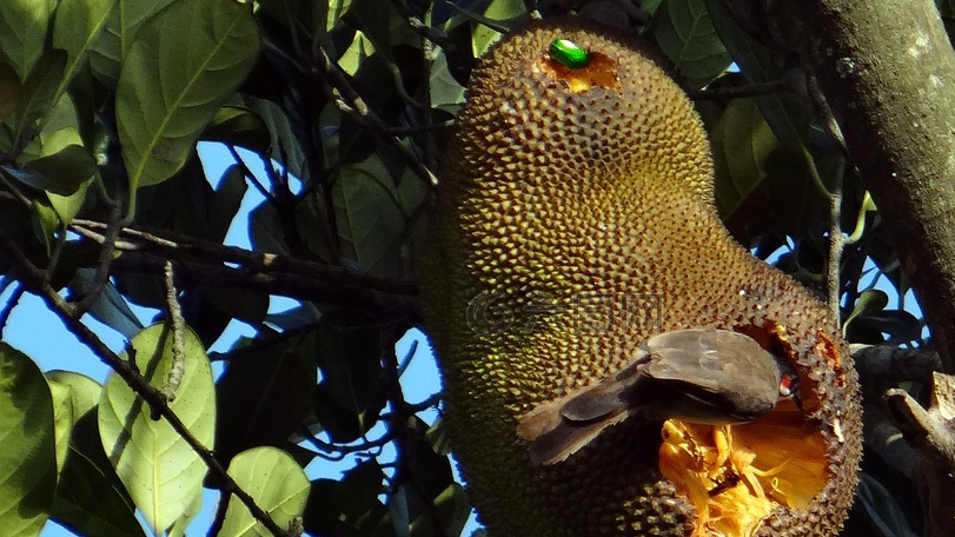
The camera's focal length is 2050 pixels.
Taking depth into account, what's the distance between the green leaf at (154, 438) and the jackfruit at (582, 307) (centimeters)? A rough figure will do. roughly 35 centimeters
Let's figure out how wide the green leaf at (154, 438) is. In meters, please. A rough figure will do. roughly 0.09 meters
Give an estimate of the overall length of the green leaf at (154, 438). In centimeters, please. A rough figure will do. roughly 16 centimeters
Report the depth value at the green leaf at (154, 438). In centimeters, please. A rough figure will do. roughly 152 centimeters
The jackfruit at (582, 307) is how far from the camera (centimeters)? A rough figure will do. roughly 141 centimeters
